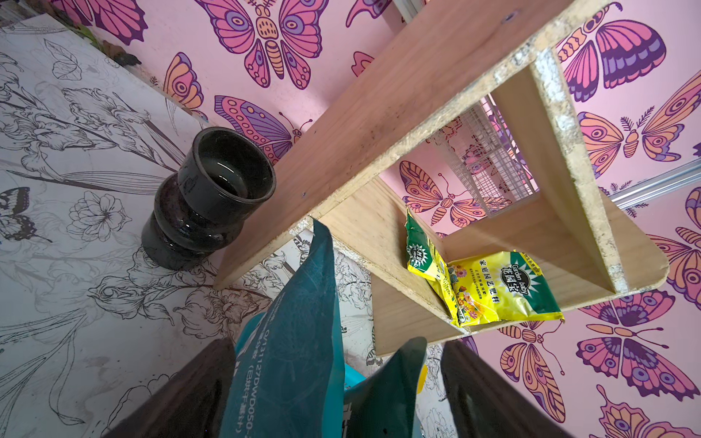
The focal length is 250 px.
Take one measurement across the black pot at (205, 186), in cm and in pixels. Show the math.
Real size ≈ 19.0 cm
Edge pixels: (161, 265), (251, 142)
Apparent size = √((251 - 161)² + (265 - 142)²) = 152 px
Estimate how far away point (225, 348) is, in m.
0.088
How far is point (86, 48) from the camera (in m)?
0.385
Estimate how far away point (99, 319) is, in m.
0.261
